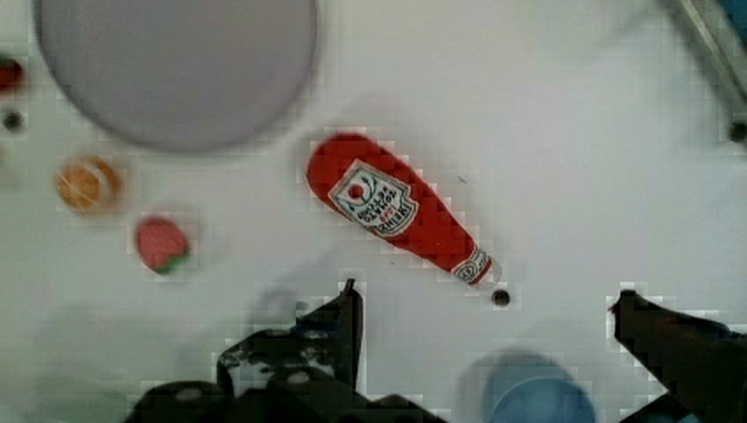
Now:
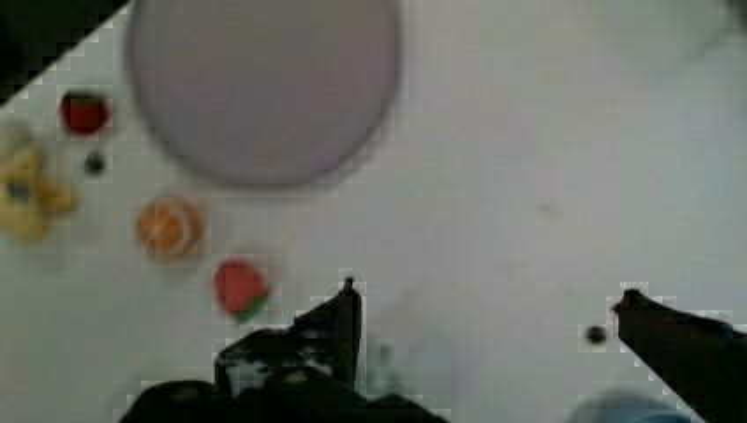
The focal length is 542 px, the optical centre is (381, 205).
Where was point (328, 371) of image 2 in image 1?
on the gripper
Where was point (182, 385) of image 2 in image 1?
on the gripper
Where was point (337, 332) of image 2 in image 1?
on the gripper
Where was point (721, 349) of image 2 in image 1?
on the gripper
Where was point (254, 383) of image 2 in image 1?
on the gripper
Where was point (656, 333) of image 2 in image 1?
on the gripper
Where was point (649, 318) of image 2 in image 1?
on the gripper
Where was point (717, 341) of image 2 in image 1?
on the gripper
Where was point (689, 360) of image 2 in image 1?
on the gripper
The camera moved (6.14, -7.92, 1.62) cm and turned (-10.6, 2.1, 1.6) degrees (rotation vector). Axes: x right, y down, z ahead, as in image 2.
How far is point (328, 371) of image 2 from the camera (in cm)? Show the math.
Same point in image 1: it moves with the camera, so can't triangulate
Estimated depth ~ 10.9 cm
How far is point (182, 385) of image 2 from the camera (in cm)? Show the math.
Same point in image 1: it moves with the camera, so can't triangulate
Estimated depth ~ 9.8 cm
